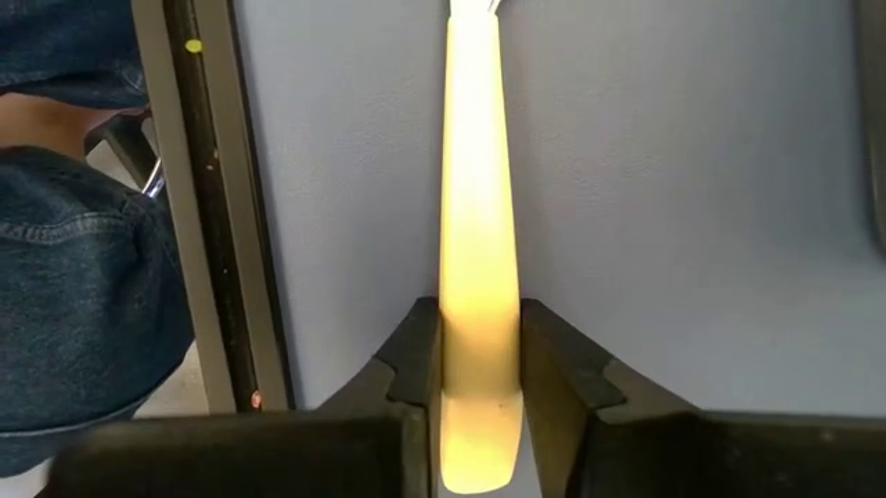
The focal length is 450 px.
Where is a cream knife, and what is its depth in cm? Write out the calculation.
Position in the image: (474, 249)
Edges: (438, 247), (515, 246)
Apparent span = √((515 − 438)² + (247 − 246)²) = 77 px
Physical span ≈ 1.7 cm
Depth = focal length × physical span ÷ apparent span = 450 × 1.7 ÷ 77 = 9.9 cm
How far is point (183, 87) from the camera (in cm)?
9.2
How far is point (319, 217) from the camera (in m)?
0.102
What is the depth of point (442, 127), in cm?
9.9
